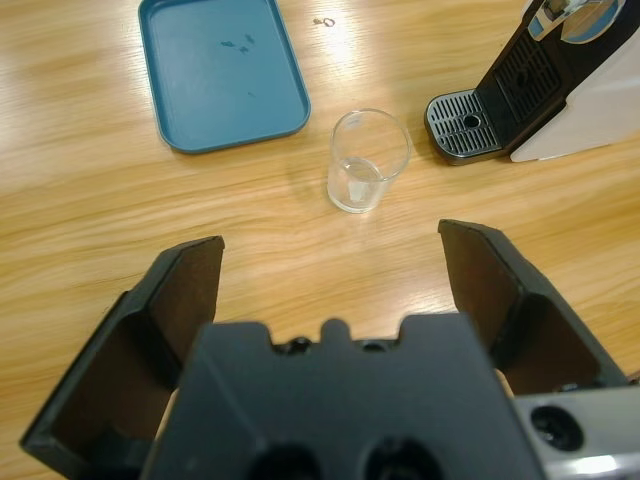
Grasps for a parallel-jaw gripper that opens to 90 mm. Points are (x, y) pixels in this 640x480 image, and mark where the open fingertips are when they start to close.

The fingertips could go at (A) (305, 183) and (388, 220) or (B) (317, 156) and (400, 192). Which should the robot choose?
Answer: B

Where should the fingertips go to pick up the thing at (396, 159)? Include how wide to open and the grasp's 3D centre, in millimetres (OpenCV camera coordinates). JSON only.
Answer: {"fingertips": [[321, 143], [407, 177]], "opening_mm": 90, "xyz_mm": [37, -96, 290]}

